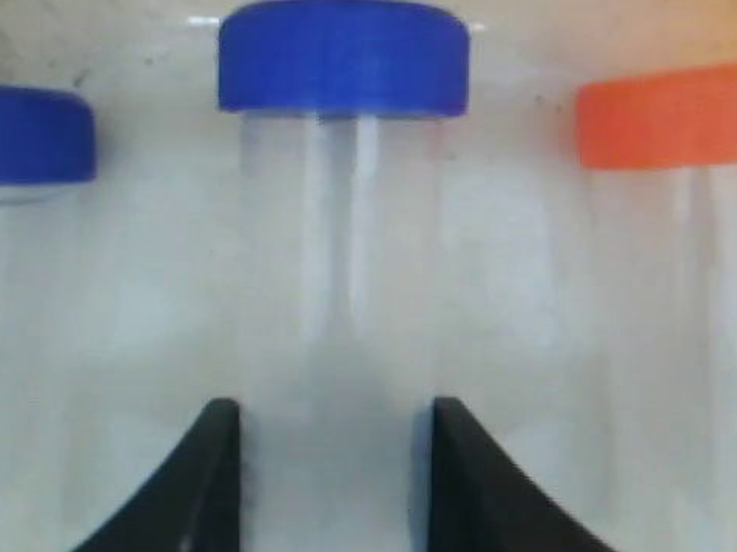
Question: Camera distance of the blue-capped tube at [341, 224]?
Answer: around 9.4 centimetres

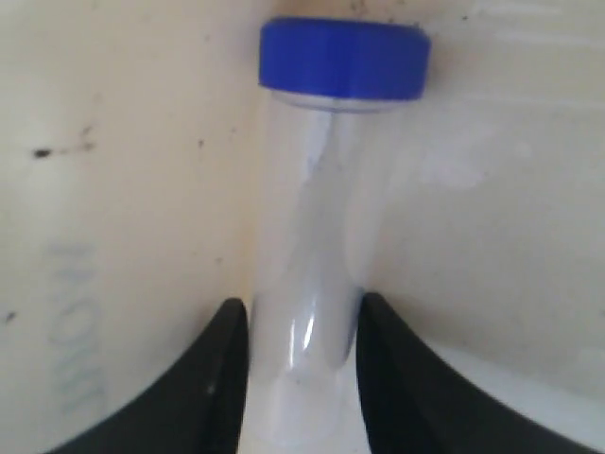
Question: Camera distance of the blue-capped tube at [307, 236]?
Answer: around 10.2 centimetres

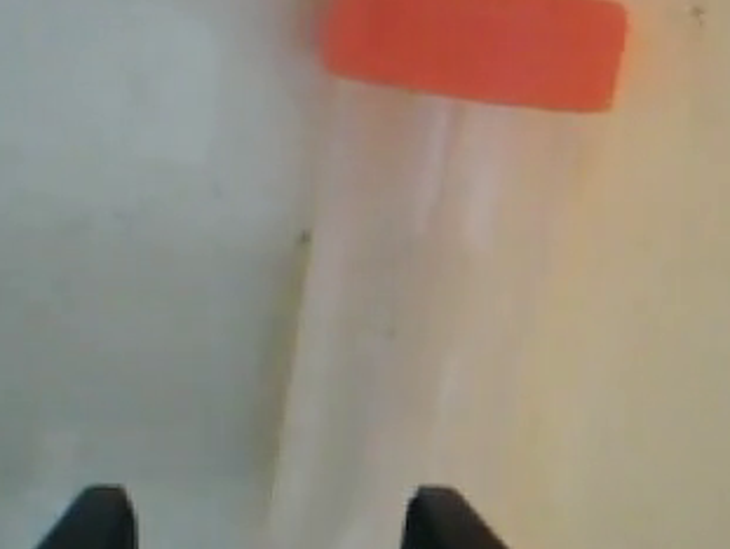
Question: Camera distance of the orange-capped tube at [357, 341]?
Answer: around 15.4 centimetres

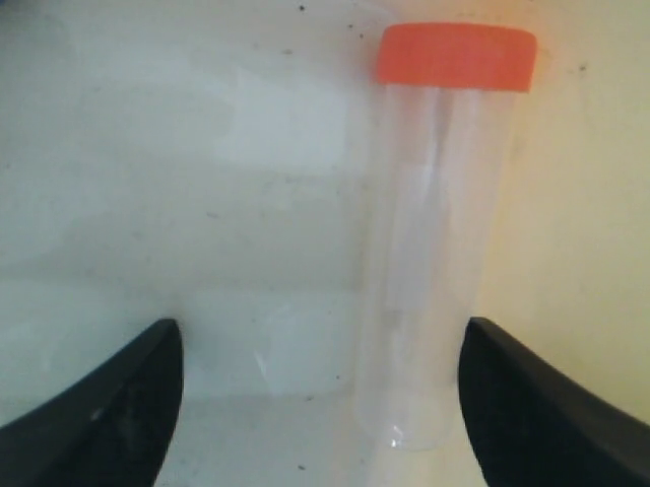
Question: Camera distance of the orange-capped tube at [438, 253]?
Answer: around 13.5 centimetres

